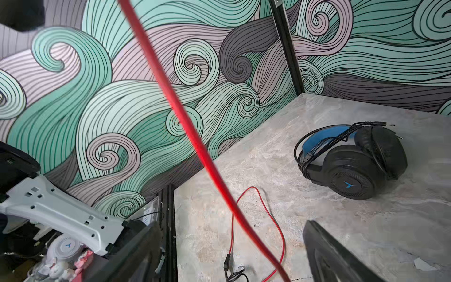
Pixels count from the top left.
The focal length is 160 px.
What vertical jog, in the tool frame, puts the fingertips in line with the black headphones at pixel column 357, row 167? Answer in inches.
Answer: The gripper's vertical error to the black headphones at pixel column 357, row 167, expressed in its own frame, is 3.1 in down.
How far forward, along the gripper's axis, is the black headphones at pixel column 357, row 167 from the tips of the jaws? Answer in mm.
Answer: 162 mm along the approach axis.
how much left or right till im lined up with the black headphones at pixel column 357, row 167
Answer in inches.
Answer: 8.7 in right to line up with the black headphones at pixel column 357, row 167.
